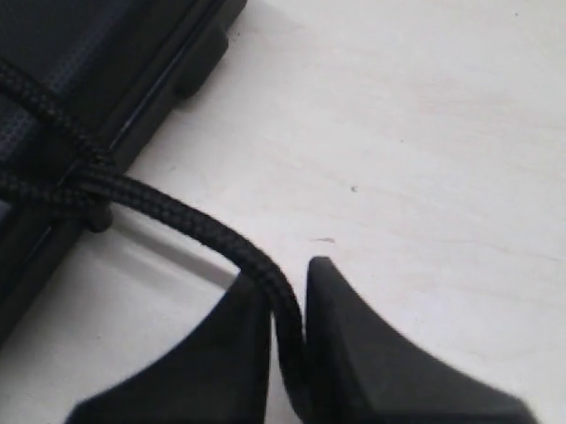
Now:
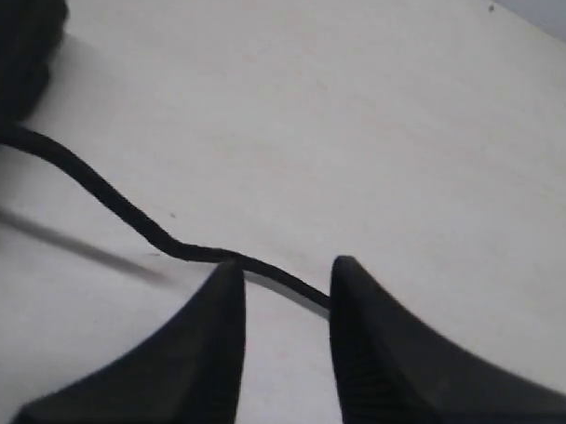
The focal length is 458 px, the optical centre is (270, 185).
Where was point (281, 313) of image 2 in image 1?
[526, 350]
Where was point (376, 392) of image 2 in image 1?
on the gripper
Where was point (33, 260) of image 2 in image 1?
[184, 239]
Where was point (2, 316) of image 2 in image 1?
[146, 304]
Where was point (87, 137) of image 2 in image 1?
[251, 89]
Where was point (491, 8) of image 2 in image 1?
out of view
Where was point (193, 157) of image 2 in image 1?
[384, 112]
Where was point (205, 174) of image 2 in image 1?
[402, 134]
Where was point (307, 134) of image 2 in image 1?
out of view
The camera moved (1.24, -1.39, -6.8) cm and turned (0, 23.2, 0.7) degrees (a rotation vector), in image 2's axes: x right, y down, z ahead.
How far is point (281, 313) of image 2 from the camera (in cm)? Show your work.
Match in image 1: (526, 350)
Lens distortion: small
With the camera's turn undone = (526, 350) rotated by (0, -23.2, -0.7) degrees = (320, 328)
Disparity in x = 320 − 281 = 39 px
Pixels from centre = 320 − 270 = 50 px
Depth = (focal length × move right − pixels from centre × move ahead) / disparity = (458 × 1.24 − 50 × (-6.8)) / 39 = (567.92 − (-340)) / 39 = 907.92 / 39 = 23.3 cm
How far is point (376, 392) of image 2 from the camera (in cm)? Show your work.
Match in image 1: it moves with the camera, so can't triangulate
Estimated depth ≈ 7.2 cm
